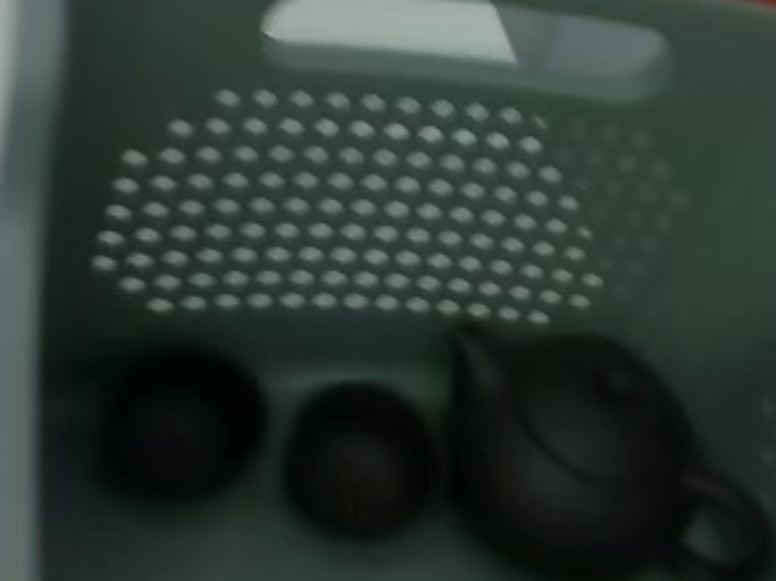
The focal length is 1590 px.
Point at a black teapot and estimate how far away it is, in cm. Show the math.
Pixel: (580, 477)
Endpoints: (604, 579), (619, 346)
Apparent size = √((619 − 604)² + (579 − 346)²) = 233 px
Real size ≈ 6.6 cm
Depth = focal length × real size ÷ apparent size = 1590 × 6.6 ÷ 233 = 45.0 cm
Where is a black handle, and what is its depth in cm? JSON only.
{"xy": [722, 498], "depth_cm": 46.3}
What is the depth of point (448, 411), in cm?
47.5
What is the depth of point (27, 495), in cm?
26.4
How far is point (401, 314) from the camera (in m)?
0.482
